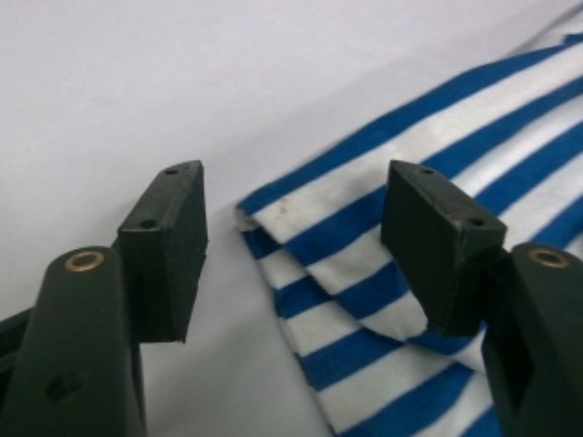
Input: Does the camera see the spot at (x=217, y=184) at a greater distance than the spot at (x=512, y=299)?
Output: yes
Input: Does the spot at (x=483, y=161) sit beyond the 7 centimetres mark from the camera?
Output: yes
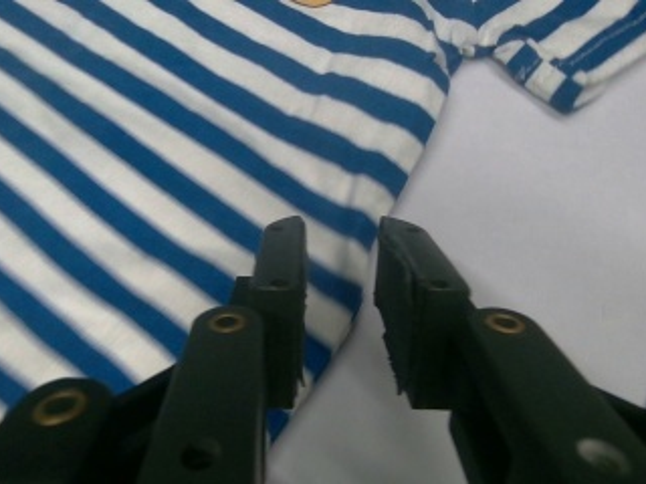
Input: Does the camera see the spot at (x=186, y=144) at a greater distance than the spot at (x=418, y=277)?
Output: yes
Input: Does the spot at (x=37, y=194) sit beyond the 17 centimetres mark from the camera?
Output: no
